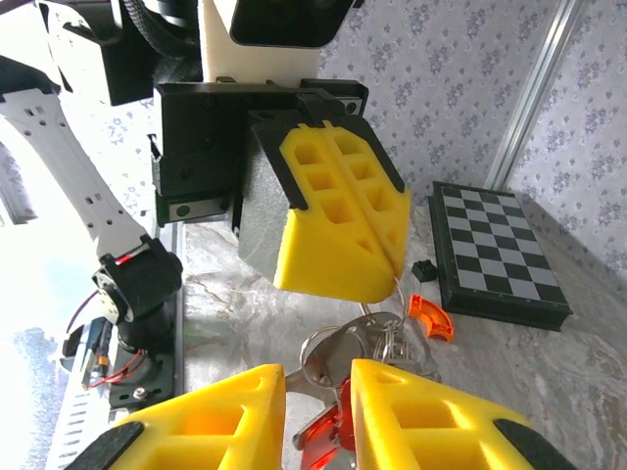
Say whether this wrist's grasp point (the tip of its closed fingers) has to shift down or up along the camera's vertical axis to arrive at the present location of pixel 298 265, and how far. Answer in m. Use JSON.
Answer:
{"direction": "up", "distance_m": 0.026}

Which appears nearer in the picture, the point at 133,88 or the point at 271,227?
the point at 271,227

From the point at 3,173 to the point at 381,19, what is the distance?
2.256ft

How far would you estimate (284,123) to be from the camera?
139 millimetres

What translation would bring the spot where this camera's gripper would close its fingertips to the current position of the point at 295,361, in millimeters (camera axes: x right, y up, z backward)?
(-26, -129, -405)

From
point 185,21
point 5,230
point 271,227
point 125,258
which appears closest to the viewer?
point 271,227

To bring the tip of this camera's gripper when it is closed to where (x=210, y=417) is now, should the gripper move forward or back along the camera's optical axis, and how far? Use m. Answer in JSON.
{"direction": "back", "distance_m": 0.021}

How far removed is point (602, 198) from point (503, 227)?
0.182m

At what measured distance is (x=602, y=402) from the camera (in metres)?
0.486

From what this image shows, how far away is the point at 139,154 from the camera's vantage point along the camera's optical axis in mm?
669

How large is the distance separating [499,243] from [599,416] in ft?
0.988

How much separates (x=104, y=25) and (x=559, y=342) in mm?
655

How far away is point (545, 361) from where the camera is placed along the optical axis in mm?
531

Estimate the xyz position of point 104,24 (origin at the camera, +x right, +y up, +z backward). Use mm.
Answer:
(-117, 117, -211)

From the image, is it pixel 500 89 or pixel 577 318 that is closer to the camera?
pixel 577 318

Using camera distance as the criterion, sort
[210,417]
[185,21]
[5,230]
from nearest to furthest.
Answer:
[210,417] < [185,21] < [5,230]

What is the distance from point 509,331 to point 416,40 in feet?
1.705

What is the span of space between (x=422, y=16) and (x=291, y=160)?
671 millimetres

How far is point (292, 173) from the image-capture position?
0.124 m

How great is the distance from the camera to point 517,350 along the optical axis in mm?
544

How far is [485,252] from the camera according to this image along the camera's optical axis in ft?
2.162

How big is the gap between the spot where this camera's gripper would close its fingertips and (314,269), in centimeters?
3.9

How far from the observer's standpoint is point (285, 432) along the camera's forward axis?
42.4cm

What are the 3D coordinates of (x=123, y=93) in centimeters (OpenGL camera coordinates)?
(-11.4, 8.5, -22.7)

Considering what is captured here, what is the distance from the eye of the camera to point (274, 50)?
0.509ft

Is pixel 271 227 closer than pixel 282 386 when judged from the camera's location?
No

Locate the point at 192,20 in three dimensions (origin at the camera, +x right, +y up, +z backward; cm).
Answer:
(-5.7, 10.1, -17.8)
